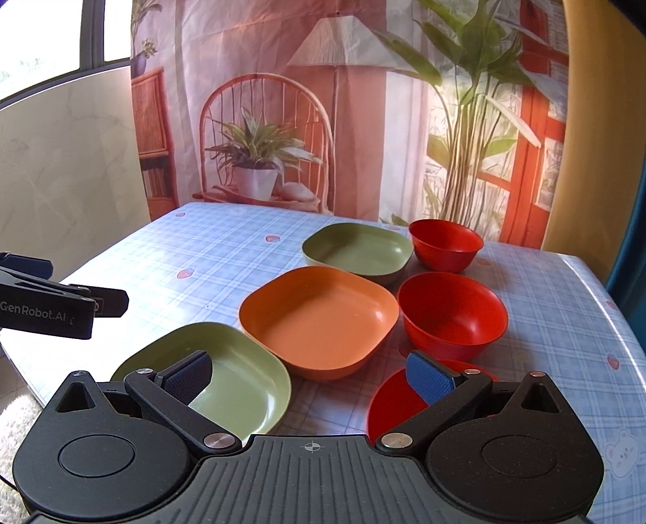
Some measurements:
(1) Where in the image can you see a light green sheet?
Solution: Light green sheet not found
(2) From the camera, how far is the orange plate? Roughly is fine. Write numbers in words.
Solution: Thirteen inches
(3) What is the distance between point (x=554, y=375) and point (x=140, y=453), measured point to point? Roughly is fine. Write numbers in words.
Solution: Fourteen inches
